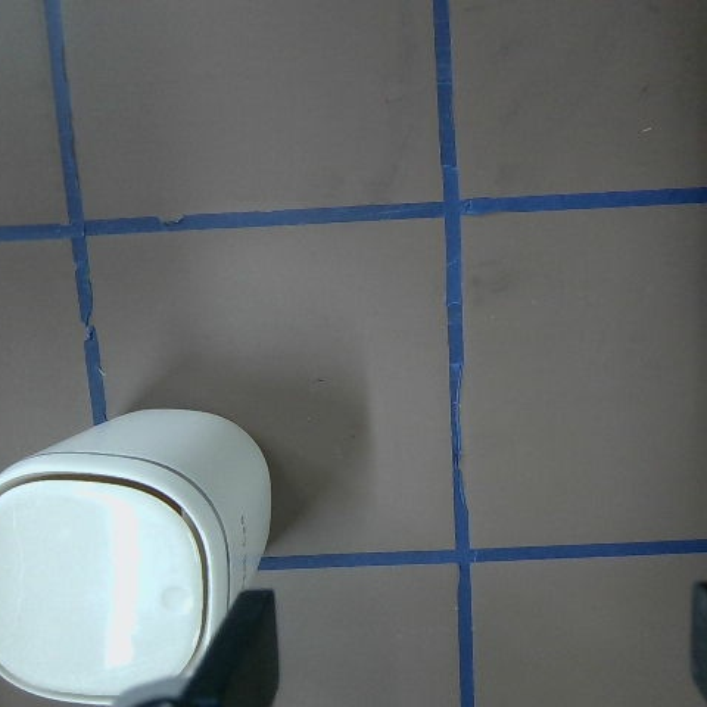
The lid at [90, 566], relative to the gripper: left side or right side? It's left for the lid at [90, 566].
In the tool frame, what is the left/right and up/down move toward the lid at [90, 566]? It's 7.0in left and 2.4in down in the gripper's frame.
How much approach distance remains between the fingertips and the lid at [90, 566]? About 6.7in.
